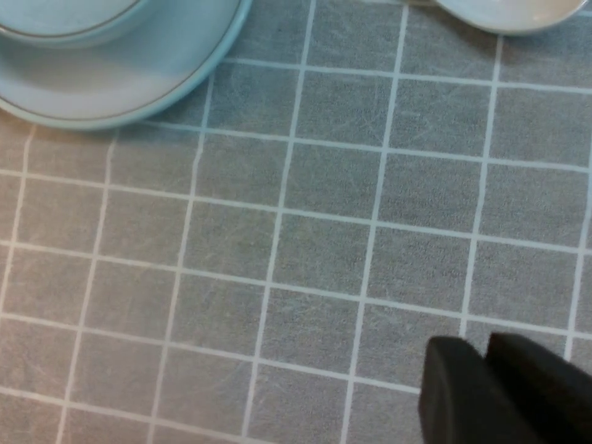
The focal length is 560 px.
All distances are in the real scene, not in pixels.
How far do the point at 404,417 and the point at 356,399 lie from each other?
24 mm

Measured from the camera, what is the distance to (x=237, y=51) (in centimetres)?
29.9

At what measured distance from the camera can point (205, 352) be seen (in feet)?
0.932

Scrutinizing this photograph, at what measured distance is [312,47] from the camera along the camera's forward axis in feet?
0.970

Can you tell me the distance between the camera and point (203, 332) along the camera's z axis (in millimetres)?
285

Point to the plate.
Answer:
[93, 93]

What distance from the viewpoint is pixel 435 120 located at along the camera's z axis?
0.285 m

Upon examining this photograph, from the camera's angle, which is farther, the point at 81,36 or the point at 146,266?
the point at 146,266

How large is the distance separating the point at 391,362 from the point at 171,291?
0.117m

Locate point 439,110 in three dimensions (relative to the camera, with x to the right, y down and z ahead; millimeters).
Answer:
(72, -56, 285)

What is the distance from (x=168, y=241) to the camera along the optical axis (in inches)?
11.51

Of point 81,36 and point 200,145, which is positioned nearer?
point 81,36

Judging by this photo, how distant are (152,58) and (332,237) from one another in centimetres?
13.4

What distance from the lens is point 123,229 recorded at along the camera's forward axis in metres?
0.296

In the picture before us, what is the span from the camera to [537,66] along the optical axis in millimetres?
283

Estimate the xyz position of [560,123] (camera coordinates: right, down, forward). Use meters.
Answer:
(0.128, -0.047, 0.279)

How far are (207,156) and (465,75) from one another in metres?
0.137
